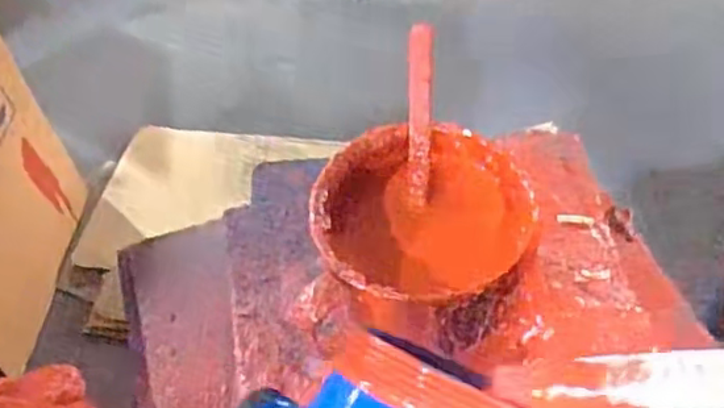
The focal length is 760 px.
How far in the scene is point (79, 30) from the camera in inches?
56.01

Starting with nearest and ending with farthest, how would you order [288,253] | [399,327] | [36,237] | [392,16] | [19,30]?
[399,327] → [288,253] → [36,237] → [392,16] → [19,30]

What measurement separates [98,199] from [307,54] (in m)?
0.476

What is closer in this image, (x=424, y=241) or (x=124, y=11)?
(x=424, y=241)

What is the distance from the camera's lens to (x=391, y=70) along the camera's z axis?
1337 mm

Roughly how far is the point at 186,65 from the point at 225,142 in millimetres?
311

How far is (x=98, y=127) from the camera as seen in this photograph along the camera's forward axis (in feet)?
4.614

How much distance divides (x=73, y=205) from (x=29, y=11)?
0.713 metres

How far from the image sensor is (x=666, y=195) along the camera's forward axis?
997 mm

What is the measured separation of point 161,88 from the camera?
138.5 centimetres

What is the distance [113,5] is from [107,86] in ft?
0.474

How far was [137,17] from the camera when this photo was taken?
137.0 cm

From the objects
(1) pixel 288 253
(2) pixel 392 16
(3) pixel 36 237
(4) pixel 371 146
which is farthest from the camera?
(2) pixel 392 16

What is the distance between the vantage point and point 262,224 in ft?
1.929

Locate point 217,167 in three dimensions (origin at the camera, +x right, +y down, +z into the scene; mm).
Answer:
(-214, -54, 1133)

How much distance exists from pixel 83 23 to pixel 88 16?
3.2 centimetres

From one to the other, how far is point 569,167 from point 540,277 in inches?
6.12

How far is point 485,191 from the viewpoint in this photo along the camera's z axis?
50.7 cm

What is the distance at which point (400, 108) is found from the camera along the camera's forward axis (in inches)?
53.16

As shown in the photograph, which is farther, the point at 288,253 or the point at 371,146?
the point at 288,253

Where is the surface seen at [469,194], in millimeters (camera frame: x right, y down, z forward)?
(71, -7, 507)

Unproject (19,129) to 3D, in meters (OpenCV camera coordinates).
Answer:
(-0.416, -0.090, 0.926)

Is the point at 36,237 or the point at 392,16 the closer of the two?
the point at 36,237
